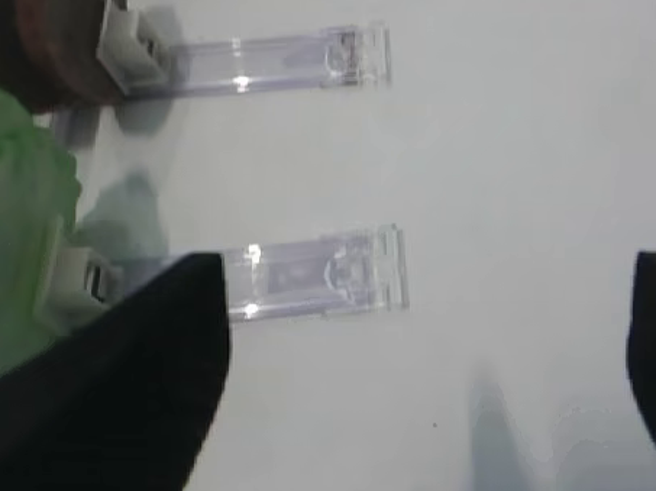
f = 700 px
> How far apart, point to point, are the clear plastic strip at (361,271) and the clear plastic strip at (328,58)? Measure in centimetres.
12.6
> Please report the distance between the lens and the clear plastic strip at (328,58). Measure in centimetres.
38.8
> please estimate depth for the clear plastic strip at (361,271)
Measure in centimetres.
32.6
